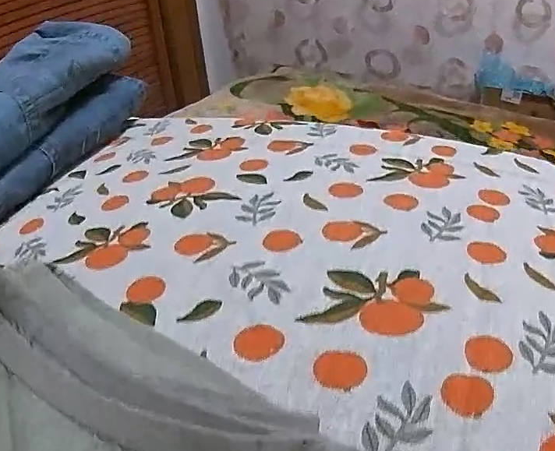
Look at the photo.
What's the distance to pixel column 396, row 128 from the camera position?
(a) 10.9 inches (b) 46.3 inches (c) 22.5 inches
b
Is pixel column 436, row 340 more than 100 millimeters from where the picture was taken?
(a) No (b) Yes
b
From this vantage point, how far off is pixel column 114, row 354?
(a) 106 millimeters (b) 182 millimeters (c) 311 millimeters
b
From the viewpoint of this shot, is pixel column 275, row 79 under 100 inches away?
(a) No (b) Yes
b
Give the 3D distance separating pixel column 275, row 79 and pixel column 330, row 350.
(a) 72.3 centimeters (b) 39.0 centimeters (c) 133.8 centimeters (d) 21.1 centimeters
c
